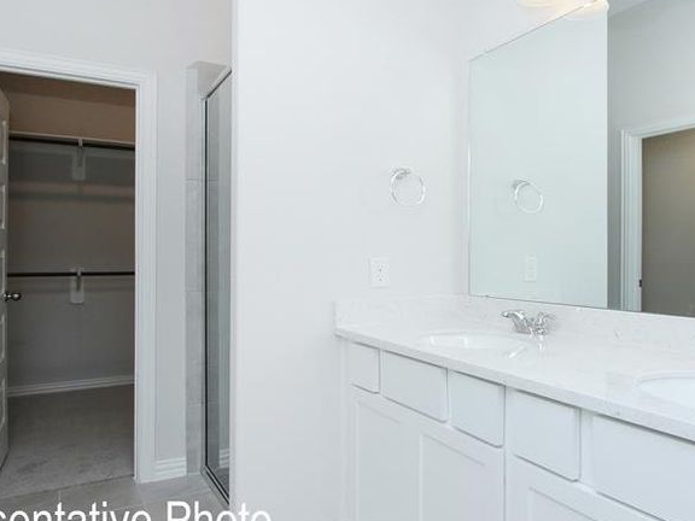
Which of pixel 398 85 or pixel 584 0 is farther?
pixel 398 85

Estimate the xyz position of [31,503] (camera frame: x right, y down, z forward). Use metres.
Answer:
(-1.34, 1.05, 2.64)

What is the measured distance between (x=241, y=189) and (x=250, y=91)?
0.35m

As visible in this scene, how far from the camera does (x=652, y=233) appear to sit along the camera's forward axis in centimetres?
155

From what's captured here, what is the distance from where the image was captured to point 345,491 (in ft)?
6.93

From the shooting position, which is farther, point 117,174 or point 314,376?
point 117,174

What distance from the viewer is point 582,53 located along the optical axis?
5.85 ft

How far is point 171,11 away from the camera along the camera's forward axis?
9.41ft

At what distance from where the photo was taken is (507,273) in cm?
212

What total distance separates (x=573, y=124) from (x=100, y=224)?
4082mm

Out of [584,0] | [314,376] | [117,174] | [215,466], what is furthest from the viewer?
[117,174]

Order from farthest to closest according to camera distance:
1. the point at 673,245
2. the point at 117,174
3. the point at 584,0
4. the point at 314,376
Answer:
the point at 117,174 > the point at 314,376 > the point at 584,0 > the point at 673,245

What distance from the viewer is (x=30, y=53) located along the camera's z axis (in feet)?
8.57

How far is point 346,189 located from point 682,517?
1.54 metres

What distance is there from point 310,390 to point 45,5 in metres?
2.09

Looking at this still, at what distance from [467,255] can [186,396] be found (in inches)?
62.5

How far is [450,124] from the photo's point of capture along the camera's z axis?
2341mm

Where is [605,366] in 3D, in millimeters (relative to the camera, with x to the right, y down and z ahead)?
(644, 264, 1302)

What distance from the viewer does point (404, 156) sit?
7.36 feet

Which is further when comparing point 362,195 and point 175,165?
point 175,165

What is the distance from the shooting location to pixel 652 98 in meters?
1.54

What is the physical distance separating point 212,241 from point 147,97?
799mm

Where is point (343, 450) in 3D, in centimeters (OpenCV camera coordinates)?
(0, 72, 212)
